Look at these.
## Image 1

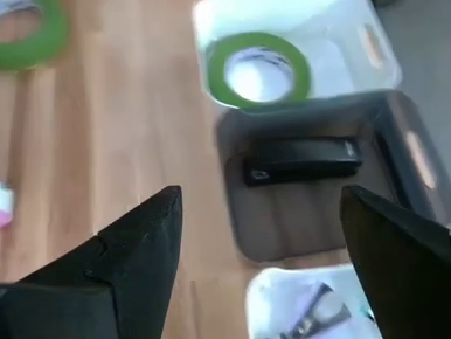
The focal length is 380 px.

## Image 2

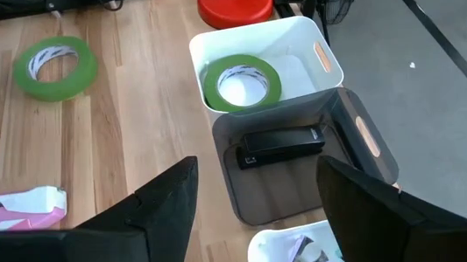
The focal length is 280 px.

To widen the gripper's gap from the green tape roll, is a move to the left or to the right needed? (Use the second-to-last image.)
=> right
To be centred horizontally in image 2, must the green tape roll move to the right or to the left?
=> right
